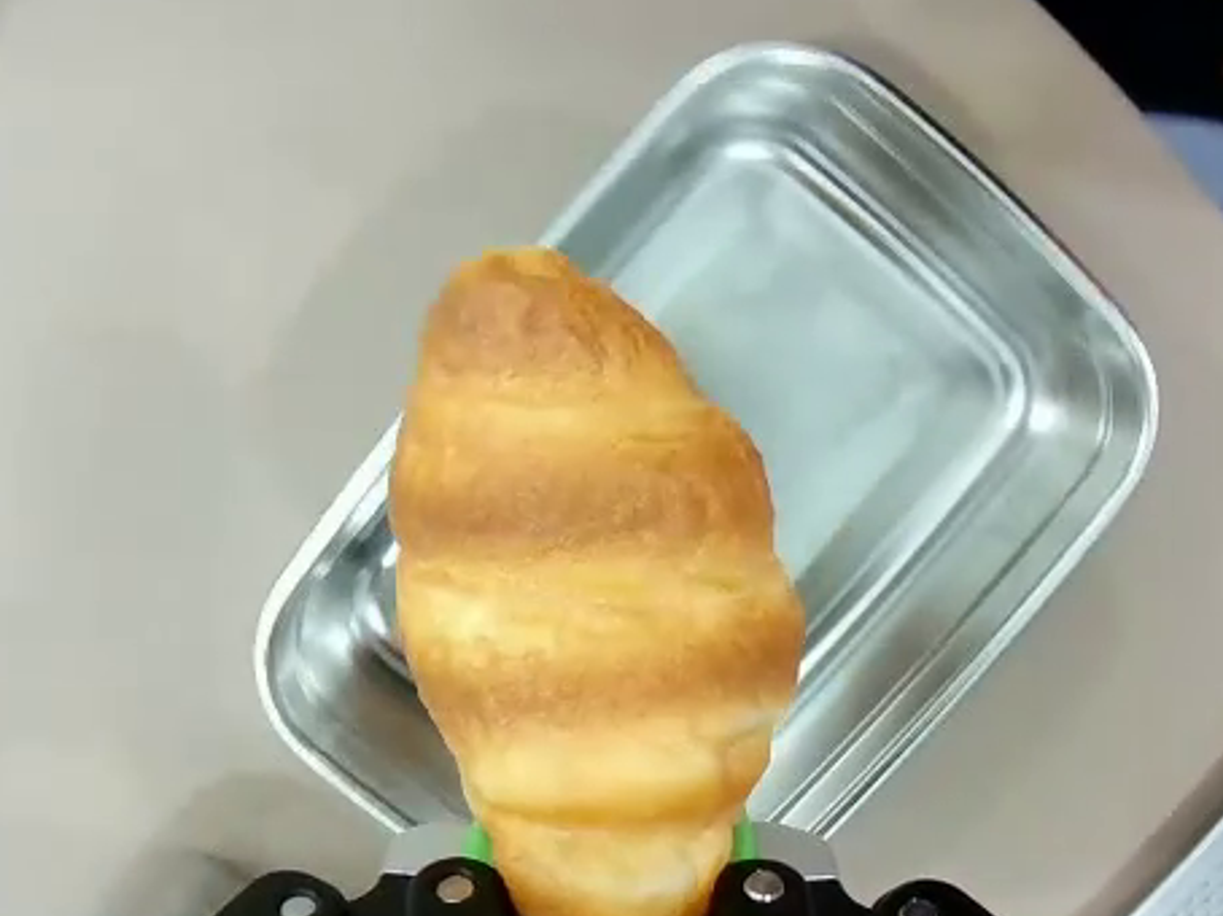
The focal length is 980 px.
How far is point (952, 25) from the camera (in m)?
0.224
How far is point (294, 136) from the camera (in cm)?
23.1
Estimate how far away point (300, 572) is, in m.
0.196
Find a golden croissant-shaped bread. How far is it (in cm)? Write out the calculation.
Position in the image: (596, 604)
Edges: (429, 709), (801, 609)
Size in pixels = sqrt((801 - 429)^2 + (709 - 609)^2) = 385 px
Real size ≈ 4.4 cm
Distance from the camera = focal length * real size / size in pixels = 980 * 4.4 / 385 = 11.2 cm
